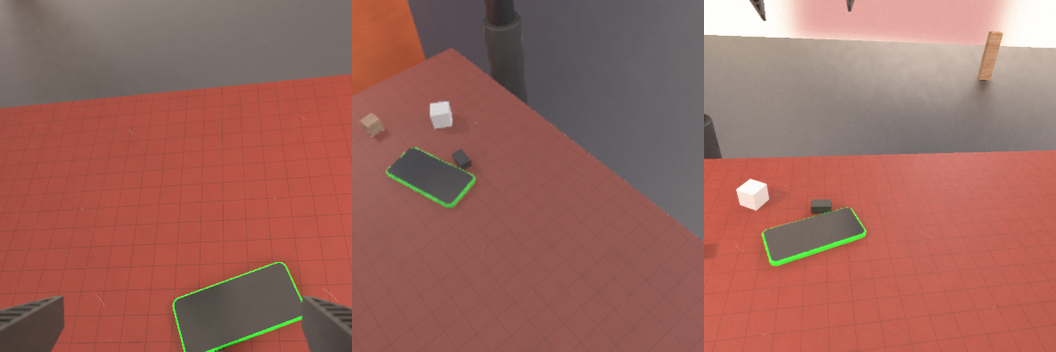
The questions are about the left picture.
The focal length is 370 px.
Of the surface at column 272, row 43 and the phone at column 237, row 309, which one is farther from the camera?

Comparing the surface at column 272, row 43 and the phone at column 237, row 309, the more distant object is the surface at column 272, row 43.

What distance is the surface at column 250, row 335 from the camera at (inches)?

The z-distance from the camera to the surface at column 250, row 335 is 15.7 inches.

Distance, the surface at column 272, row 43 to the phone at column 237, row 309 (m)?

In the real scene, the surface at column 272, row 43 and the phone at column 237, row 309 are separated by 1.527 meters, point to point.

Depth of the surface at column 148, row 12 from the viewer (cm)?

The z-distance from the camera to the surface at column 148, row 12 is 202.0 centimeters.

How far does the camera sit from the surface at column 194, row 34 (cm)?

The surface at column 194, row 34 lies at roughly 183.7 centimeters from the camera.

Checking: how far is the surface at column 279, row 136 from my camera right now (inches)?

The surface at column 279, row 136 appears at a camera distance of 21.6 inches.

